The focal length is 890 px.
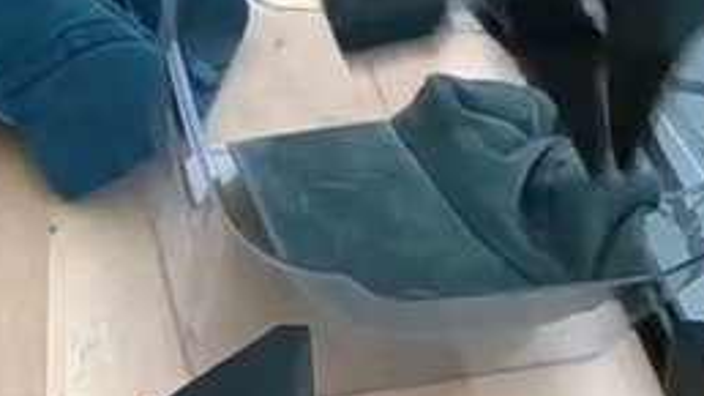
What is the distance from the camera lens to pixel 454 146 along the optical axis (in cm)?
36.1

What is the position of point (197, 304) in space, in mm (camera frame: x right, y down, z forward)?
(-66, 46, 383)

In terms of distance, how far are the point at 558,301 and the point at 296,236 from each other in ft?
0.344

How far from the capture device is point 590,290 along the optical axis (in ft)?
1.080

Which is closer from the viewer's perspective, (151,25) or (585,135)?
(585,135)

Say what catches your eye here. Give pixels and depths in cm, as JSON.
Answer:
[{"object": "grey-green hat", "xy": [397, 217], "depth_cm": 35.9}]

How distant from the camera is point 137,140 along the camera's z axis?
379mm

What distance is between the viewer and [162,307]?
0.385 meters

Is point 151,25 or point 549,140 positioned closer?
point 549,140

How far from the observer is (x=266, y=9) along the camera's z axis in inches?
21.81

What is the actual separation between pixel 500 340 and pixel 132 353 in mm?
178

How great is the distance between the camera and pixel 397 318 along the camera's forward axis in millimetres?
309

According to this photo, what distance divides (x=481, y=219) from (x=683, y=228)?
3.48 inches

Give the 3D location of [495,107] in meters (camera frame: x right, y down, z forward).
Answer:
(0.059, -0.037, 0.362)

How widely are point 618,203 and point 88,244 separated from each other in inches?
8.92

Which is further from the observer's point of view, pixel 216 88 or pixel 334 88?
pixel 334 88

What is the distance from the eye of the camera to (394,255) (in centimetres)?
35.0

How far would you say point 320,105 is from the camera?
0.512 meters
